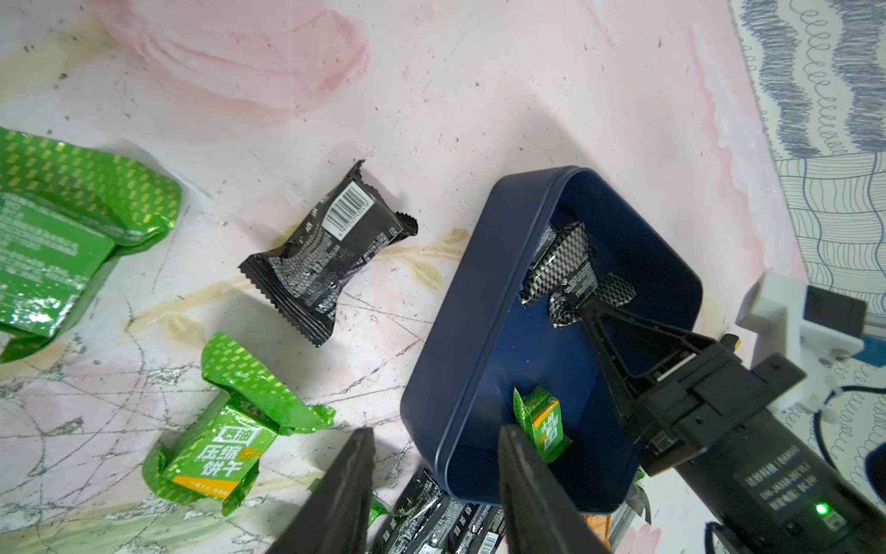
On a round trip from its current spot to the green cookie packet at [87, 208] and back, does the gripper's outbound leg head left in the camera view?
yes
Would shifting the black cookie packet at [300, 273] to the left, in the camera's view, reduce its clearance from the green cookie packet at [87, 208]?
yes
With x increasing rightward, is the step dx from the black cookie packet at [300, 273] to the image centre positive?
yes
